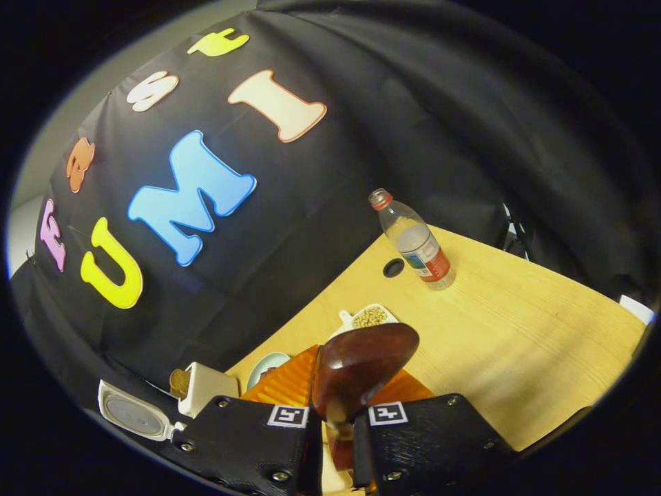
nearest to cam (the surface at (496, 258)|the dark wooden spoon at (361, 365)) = The dark wooden spoon at (361, 365).
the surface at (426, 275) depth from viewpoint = 31.8 cm.
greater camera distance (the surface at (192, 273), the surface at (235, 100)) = The surface at (192, 273).
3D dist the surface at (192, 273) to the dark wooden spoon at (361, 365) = 67.5 cm.
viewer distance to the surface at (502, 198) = 51.5 cm.
